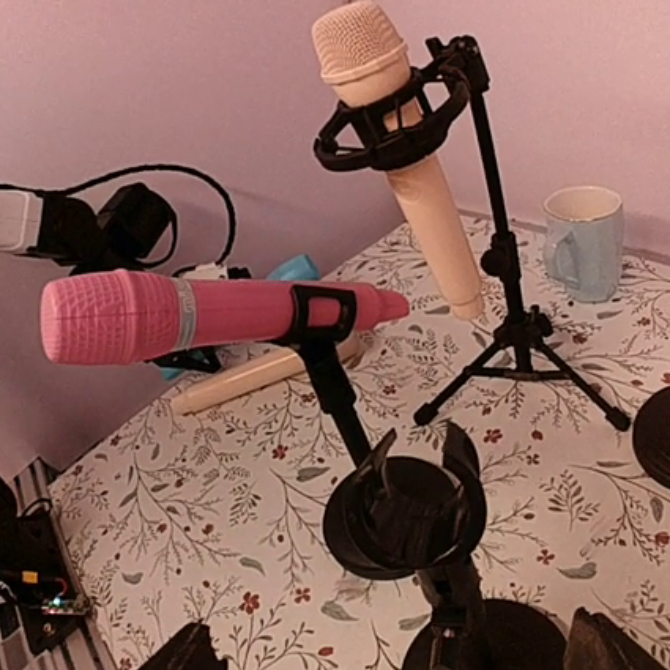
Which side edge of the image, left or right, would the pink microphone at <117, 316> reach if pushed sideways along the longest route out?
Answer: right
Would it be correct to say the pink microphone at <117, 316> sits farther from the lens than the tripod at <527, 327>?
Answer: no
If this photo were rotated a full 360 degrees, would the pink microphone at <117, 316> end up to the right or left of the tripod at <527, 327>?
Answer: left
